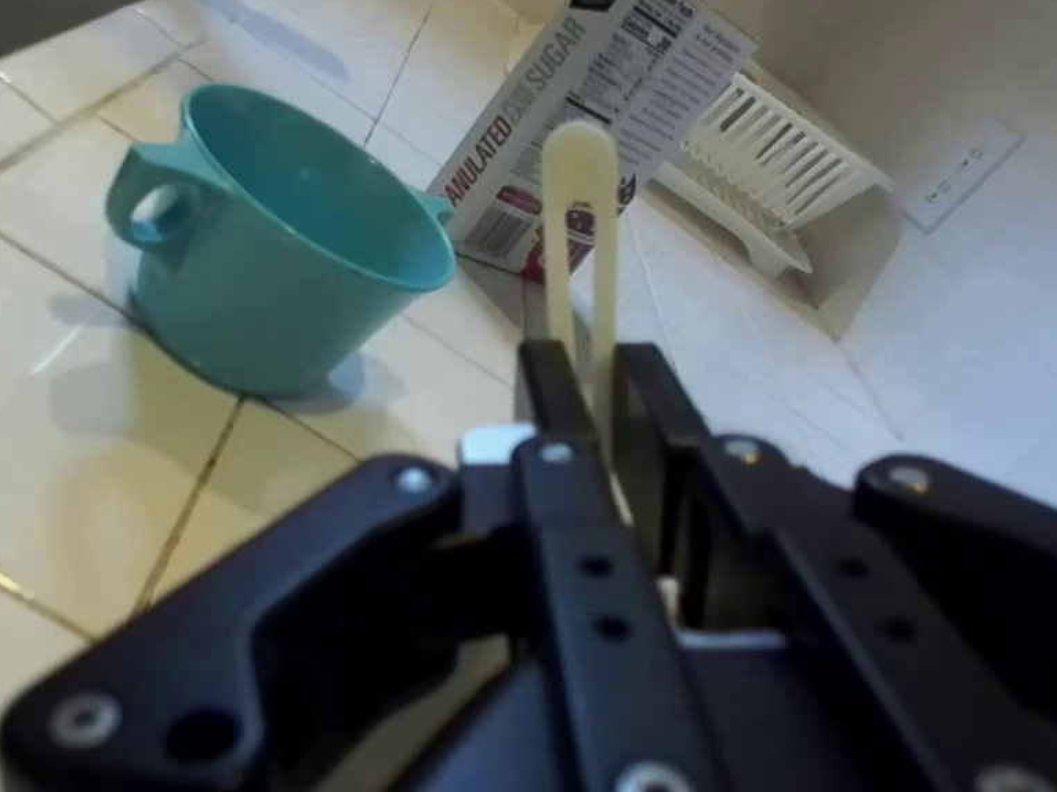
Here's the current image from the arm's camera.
Edge to edge, how wide is the blue two-handled cup?
A) 600 mm B) 314 mm C) 164 mm D) 86 mm
D) 86 mm
What is the distance between the camera and the blue two-handled cup?
A) 265 mm B) 149 mm
A) 265 mm
